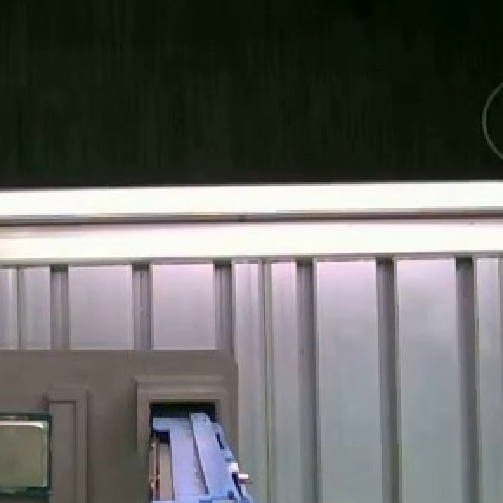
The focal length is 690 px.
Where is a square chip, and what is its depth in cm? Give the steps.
Location: (9, 441)
Endpoints: (12, 413), (12, 493)
Size in the image = 493 - 413 = 80 px
Physical size ≈ 3.6 cm
Depth = focal length · physical size / size in the image = 690 · 3.6 / 80 = 31.1 cm
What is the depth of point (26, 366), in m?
0.320
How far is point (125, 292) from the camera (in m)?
0.332
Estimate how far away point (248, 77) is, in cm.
115.5
